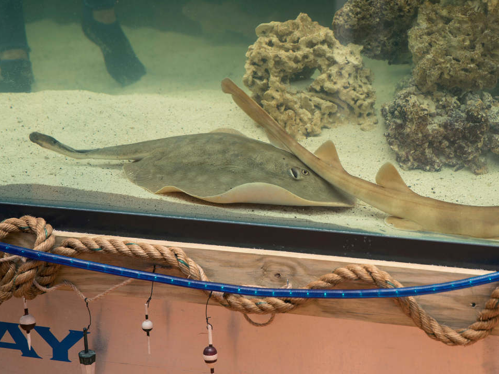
The real-world width of the coral rock seen at (294, 73) is close to 32.1 cm.
The camera's distance to the coral rock seen at (294, 73) comes out to 93.3 cm.
The length of the stingray is about 71.0 cm.
As the crow flies, the shark seen at (415, 203) to the dark shoe seen at (114, 49) is 92.7 cm.
The distance from the coral rock seen at (294, 73) to the stingray seen at (215, 168) is 29.5 cm.
